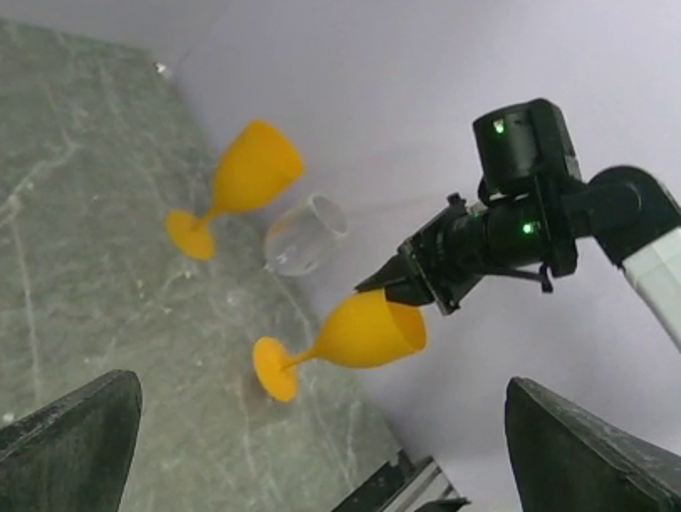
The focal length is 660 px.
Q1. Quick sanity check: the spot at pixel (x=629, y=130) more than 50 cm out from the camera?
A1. yes

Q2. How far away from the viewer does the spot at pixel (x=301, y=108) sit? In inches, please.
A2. That's 37.5 in.

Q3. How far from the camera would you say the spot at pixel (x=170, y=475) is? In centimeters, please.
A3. About 57.8 cm.

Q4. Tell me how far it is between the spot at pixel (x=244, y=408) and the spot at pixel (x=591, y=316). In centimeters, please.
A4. Roughly 42.9 cm.

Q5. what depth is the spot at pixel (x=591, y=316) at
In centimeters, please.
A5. Around 79.6 cm.

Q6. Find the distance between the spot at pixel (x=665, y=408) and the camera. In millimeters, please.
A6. About 767 mm.

